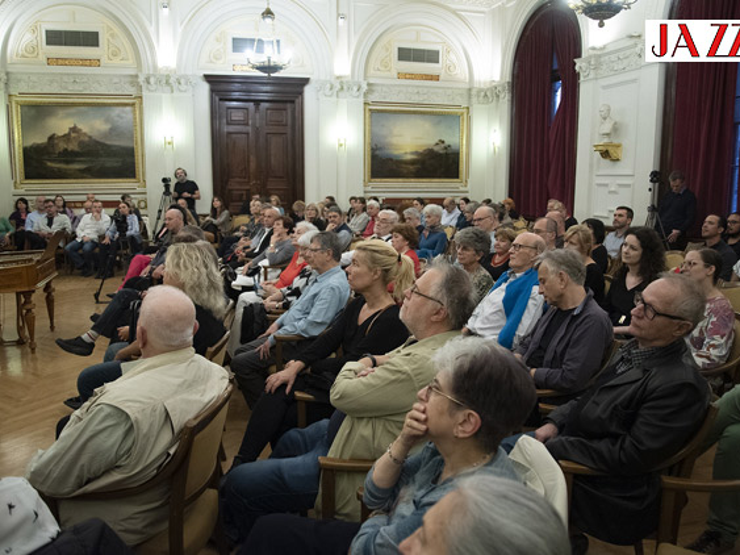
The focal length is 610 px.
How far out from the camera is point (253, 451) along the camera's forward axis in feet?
10.4

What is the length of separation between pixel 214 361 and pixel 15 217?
11223 millimetres

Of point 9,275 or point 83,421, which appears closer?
point 83,421

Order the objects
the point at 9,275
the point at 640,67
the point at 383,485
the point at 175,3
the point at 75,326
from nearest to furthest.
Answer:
the point at 383,485
the point at 9,275
the point at 75,326
the point at 640,67
the point at 175,3

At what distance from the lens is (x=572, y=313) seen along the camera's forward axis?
124 inches

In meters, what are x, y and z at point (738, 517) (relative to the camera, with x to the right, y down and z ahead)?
(1.63, 1.06, 2.72)

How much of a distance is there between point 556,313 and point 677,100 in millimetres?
7234

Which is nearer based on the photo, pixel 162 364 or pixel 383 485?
pixel 383 485

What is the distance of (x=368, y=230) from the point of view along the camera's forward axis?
33.7 feet

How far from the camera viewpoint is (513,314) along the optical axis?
12.2 feet

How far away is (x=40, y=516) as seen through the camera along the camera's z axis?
1510 mm

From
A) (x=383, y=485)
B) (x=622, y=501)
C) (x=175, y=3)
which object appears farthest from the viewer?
(x=175, y=3)

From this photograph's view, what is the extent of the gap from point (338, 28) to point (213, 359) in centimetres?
1208

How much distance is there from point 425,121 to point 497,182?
7.35 feet

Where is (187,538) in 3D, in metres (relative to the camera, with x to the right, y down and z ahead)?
(-0.65, 0.93, 2.18)

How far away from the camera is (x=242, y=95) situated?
13.6m

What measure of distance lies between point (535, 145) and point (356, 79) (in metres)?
4.25

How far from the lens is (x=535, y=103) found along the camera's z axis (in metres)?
12.9

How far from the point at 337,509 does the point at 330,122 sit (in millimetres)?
12451

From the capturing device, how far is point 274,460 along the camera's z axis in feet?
8.36

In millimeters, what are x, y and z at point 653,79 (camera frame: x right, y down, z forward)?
(4253, -2964, 9203)

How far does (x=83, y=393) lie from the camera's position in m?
3.65

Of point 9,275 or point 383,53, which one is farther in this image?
point 383,53
